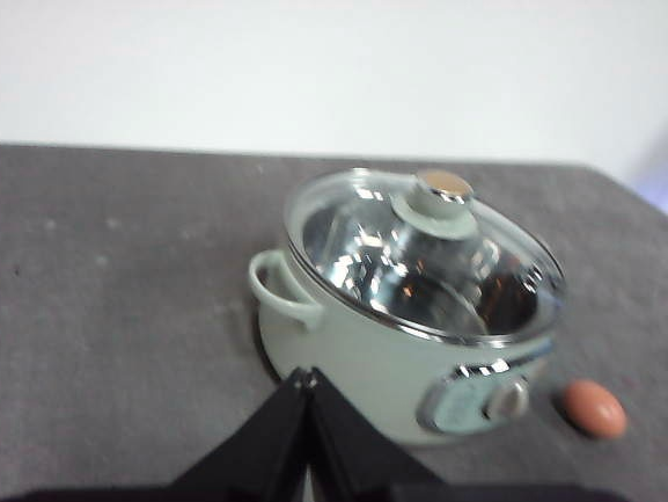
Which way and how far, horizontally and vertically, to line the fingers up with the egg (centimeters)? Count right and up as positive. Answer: [+26.1, -20.7]
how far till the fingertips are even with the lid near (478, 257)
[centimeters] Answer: 37.3
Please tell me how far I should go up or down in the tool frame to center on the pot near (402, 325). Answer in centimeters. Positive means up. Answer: -7.8
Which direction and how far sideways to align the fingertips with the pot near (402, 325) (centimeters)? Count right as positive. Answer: +6.3
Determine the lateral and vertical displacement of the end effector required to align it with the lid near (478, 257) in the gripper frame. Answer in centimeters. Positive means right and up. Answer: [+16.8, -8.9]
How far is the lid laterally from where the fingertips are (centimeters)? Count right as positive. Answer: +16.8
